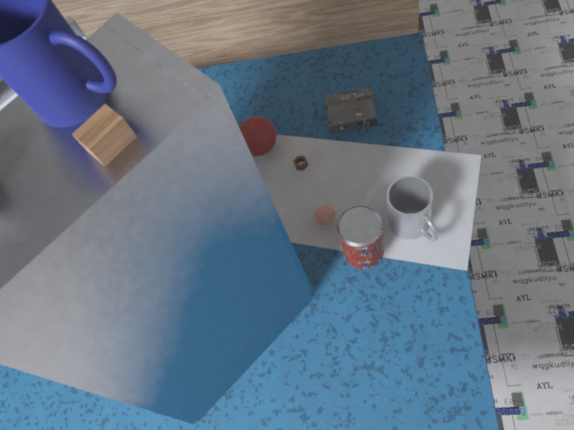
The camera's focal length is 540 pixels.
- Give the 3D distance separating the surface at 214,285 and the box at 351,110. No need to be exact. Tell me briefly.
- My estimate is 0.56 m.
- Could you work out the distance between the surface at 386,84 and the block at 104,134? No need to be exact. Tell me briefly.
- I'd say 0.82 m.
- What's the camera's distance to the block at 104,134? No need to be exact. Tell me briefly.
- I'd estimate 0.43 m.
- Quick one: depth of the box at 351,110? No need to be exact. Tell me briefly.
- 1.09 m.
- Which is closer to where the photo was taken from, the surface at 214,285 or the surface at 386,84? Tell me briefly.
- Closer: the surface at 214,285
- how far between the surface at 261,339 and the surface at 244,278
No need to be exact. Tell me briefly.
- It's about 0.22 m.
- depth check: the surface at 261,339 beyond the surface at 124,300?
- Yes.
- Could you tell me how far apart the surface at 124,300 and the surface at 100,291 really are? No need to be exact. Tell me briefly.
- I'd say 0.04 m.
